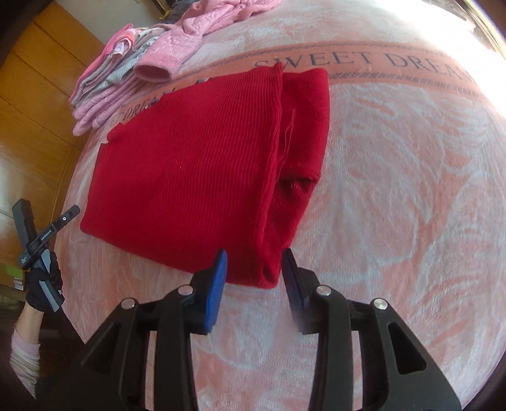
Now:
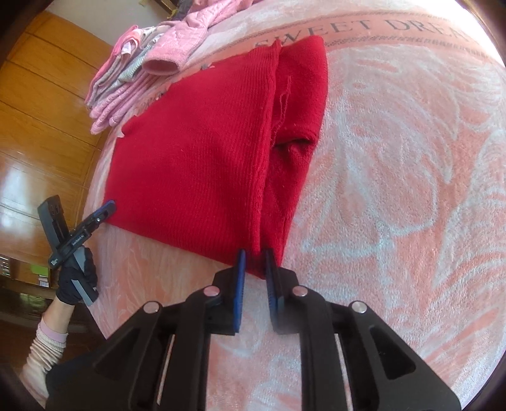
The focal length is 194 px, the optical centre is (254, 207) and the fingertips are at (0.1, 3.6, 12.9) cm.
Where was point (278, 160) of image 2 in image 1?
[279, 194]
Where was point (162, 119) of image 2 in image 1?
[152, 131]
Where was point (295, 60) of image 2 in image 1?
[299, 92]
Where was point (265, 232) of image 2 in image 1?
[265, 257]
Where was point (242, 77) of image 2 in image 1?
[243, 99]
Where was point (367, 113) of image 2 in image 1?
[363, 156]
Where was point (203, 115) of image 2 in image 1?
[201, 134]
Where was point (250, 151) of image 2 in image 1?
[258, 175]
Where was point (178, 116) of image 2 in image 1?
[173, 133]
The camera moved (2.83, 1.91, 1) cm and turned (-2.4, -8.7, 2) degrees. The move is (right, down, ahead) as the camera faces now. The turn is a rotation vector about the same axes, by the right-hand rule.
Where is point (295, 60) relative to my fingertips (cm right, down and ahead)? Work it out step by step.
Match in image 1: (299, 92)
Lens distortion: too large to triangulate
Depth ≈ 15.2 cm
Right of the camera ≈ 4.2 cm
Down from the camera ≈ -14.9 cm
From the fingertips = (right, down, depth) - fingertips = (4.2, -14.9, 15.2) - (0.1, 3.6, 12.9) = (4.1, -18.5, 2.3) cm
Between the fingers? no
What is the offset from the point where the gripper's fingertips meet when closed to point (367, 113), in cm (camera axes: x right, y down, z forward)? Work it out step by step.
Match in image 1: (363, 156)
Lens distortion: too large to triangulate
Depth ≈ 12.3 cm
Right of the camera ≈ 9.0 cm
Down from the camera ≈ -7.5 cm
From the fingertips = (right, down, depth) - fingertips = (9.0, -7.5, 12.3) - (0.1, 3.6, 12.9) = (8.9, -11.1, -0.6) cm
Between the fingers? no
